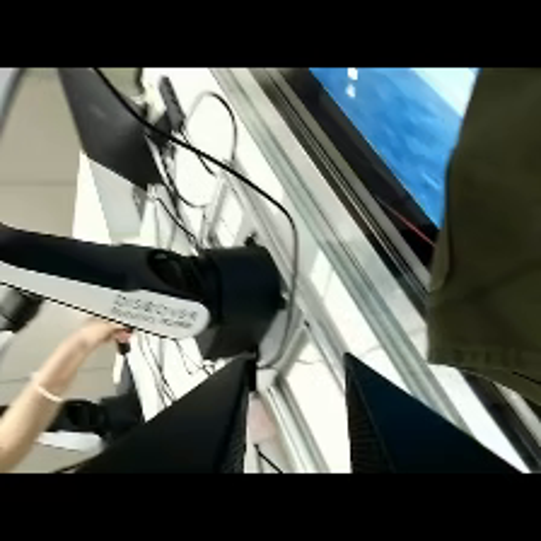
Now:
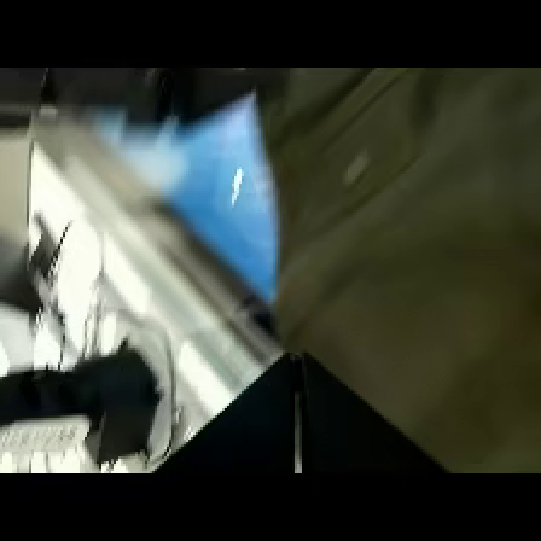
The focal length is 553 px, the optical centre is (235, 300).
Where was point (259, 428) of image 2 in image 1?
on the gripper
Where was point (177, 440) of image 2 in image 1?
[293, 354]
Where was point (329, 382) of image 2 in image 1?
on the gripper
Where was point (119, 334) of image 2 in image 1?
[243, 229]
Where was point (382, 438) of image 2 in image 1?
on the gripper
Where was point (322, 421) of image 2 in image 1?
on the gripper
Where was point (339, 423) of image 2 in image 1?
on the gripper
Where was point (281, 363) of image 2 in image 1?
on the gripper
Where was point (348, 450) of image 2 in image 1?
on the gripper
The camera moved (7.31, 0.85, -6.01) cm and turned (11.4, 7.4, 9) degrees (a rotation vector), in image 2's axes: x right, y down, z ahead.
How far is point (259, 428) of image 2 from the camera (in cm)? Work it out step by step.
Match in image 1: it moves with the camera, so can't triangulate
Estimated depth ≈ 11.5 cm
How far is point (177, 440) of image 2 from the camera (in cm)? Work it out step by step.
Match in image 1: (293, 354)
Lens distortion: small
Without the rotation = (293, 354) rotated by (-11.4, -7.4, -9) degrees = (239, 463)
Disparity in x = 239 - 177 = 62 px
Pixels from centre = 239 - 235 = 4 px
Depth = (focal length · move right - pixels from centre · move ahead) / disparity = (553 · 7.31 - 4 · (-6.01)) / 62 = (4042.43 - (-24.04)) / 62 = 4066.47 / 62 = 65.6 cm
